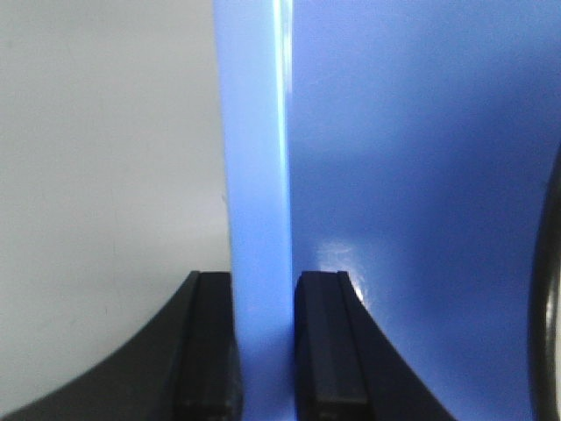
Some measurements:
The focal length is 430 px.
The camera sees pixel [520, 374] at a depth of 16.4 centimeters.
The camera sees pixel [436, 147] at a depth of 16.2 centimeters.
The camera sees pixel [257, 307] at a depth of 8.2 centimeters.
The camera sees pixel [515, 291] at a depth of 16.6 centimeters.
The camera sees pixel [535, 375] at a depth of 9.9 centimeters.
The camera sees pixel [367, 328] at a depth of 8.4 centimeters.
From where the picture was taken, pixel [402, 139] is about 16.2 centimeters away.
